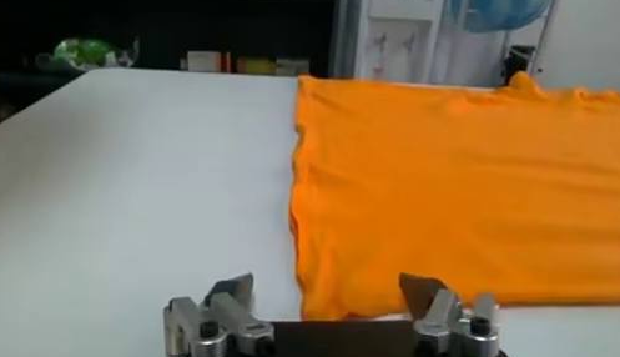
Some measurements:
Quick one: depth of the point at [525, 291]?
(1) 69.3 cm
(2) 14.1 cm
(3) 24.0 cm
(4) 40.8 cm
=> (3) 24.0 cm
how about the point at [265, 141], is it farther than 92 cm from the camera
(1) Yes
(2) No
=> (2) No
Along the viewing direction, how far away is the point at [296, 268]?
(1) 53.6 cm
(2) 24.6 cm
=> (2) 24.6 cm
Which is nearer in depth, the point at [46, 311] or the point at [530, 190]?
(1) the point at [46, 311]
(2) the point at [530, 190]
=> (1) the point at [46, 311]
Range to the point at [487, 94]?
(1) 58.9 cm
(2) 95.5 cm
=> (1) 58.9 cm
In this picture, how far from the camera is the point at [384, 303]?
(1) 22.5 cm
(2) 6.0 cm
(3) 11.6 cm
=> (1) 22.5 cm
